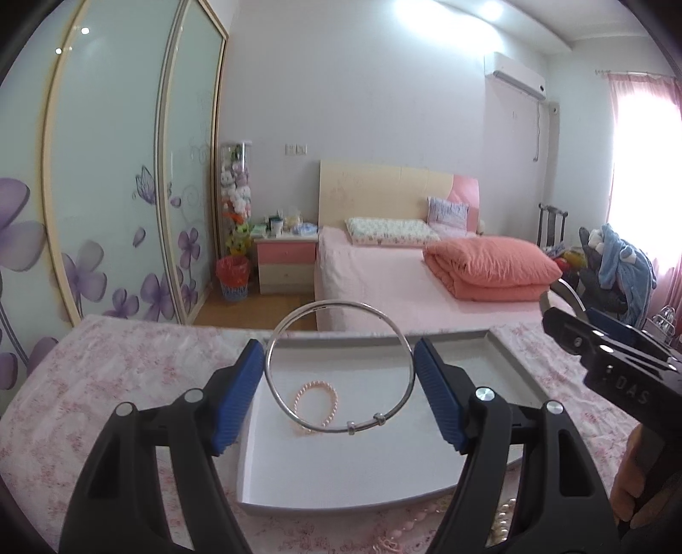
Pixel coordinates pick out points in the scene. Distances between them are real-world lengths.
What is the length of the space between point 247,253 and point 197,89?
4.405 ft

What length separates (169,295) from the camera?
4.300ft

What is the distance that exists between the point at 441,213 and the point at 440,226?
0.393 ft

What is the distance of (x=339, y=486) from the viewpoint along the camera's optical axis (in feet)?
0.56

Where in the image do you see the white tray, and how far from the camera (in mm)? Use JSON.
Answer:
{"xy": [503, 353], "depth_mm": 307}

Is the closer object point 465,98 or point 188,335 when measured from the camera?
point 188,335

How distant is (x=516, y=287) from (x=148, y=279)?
1.88 meters

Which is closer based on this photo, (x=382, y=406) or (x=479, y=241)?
(x=382, y=406)

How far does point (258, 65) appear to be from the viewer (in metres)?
1.56

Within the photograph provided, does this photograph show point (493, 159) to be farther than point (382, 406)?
Yes

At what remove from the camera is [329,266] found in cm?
145.4

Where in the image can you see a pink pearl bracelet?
[333, 405]

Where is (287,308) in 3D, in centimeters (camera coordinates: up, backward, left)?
(-21.7, -183.5, 37.8)

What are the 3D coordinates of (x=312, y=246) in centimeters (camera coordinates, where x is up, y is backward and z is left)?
(23.2, -187.8, 20.2)

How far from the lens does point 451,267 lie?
129.1 cm

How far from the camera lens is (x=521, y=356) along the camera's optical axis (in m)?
0.33

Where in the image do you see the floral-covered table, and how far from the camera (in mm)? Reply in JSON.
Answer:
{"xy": [127, 375], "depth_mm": 243}

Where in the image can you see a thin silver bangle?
(273, 383)

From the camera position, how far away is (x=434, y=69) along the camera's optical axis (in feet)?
5.57

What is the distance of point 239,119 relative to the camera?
1.74 meters

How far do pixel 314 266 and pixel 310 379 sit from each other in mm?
1661
